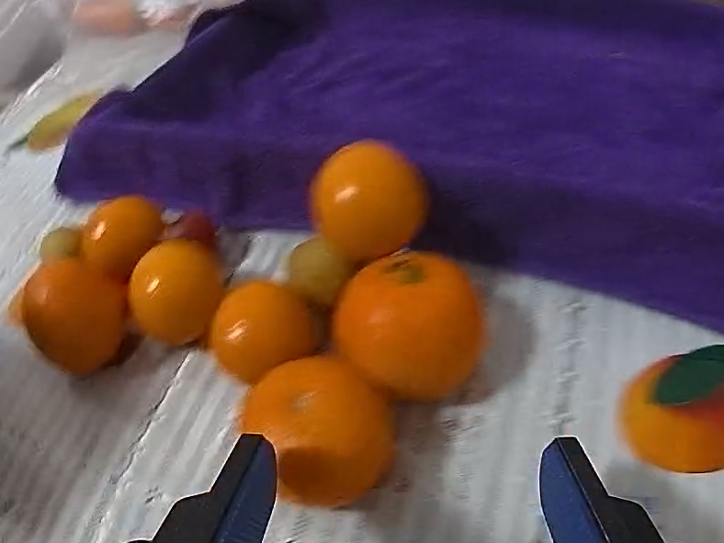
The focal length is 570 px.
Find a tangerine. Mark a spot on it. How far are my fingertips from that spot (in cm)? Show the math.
Where the fingertips would meet: pixel (412, 459), depth ≈ 12.9 cm
Tangerine: pixel (407, 318), depth ≈ 14.5 cm
Ahead = object depth − fingertip depth = 14.5 − 12.9 = 1.6 cm
Right of the fingertips ≈ -0.1 cm
Down from the fingertips ≈ -3.3 cm
Distance = √(ahead² + right² + down²) = √(1.6² + (-0.1)² + (-3.3)²) = 3.7 cm
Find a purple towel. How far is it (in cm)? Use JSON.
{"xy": [648, 148], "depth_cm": 22.2}
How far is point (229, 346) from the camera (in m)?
0.158
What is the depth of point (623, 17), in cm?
28.3
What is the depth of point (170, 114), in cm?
24.7
